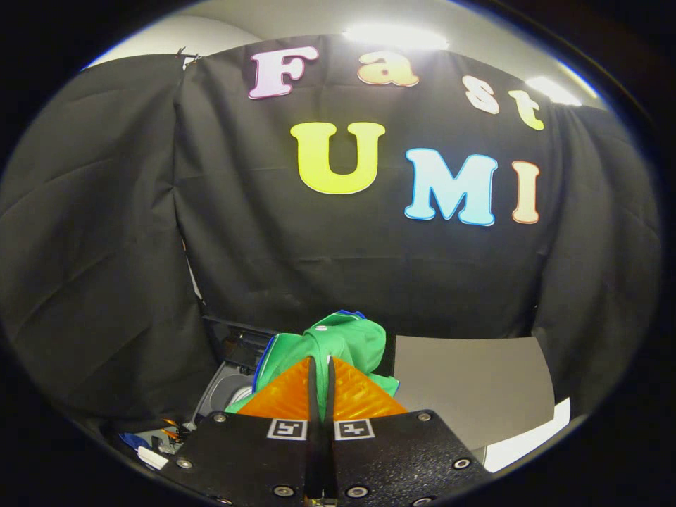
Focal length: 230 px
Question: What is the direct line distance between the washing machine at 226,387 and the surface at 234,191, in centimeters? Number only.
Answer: 75.2

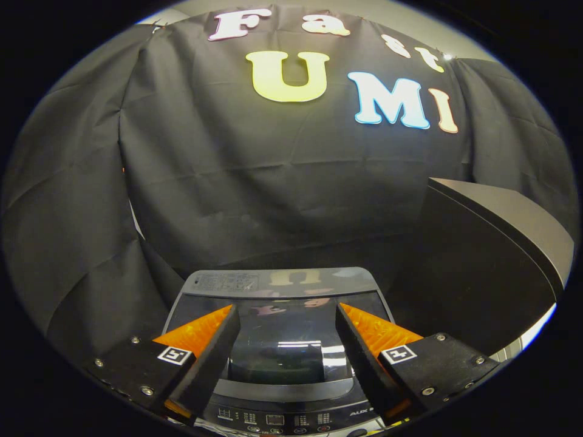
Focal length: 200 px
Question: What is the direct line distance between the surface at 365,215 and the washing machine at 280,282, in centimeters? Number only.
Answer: 56.7

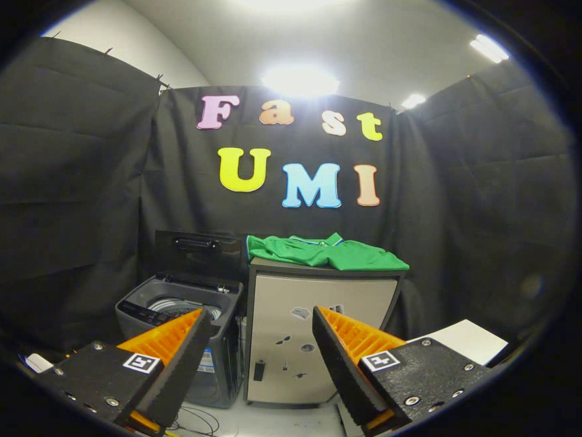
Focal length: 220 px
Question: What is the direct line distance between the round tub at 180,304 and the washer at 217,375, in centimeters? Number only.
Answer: 37.5

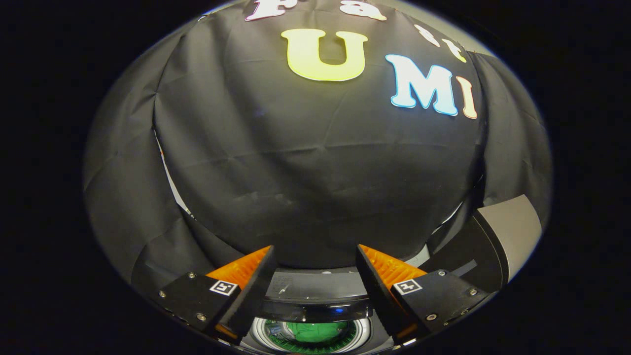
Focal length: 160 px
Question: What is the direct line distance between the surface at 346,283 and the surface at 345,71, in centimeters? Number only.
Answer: 70.7

